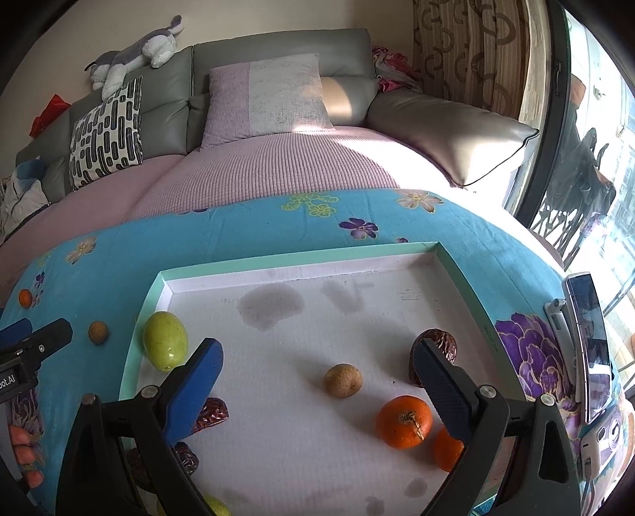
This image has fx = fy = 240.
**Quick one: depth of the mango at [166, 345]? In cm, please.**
About 15.1 cm.

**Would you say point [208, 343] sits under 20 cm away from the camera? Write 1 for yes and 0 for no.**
1

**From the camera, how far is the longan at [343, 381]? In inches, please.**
About 5.8 in.

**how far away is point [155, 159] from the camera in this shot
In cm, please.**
About 68.6 cm.

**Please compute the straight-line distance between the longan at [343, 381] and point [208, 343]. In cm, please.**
About 9.1 cm.

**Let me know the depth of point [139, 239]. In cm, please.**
About 30.2 cm.

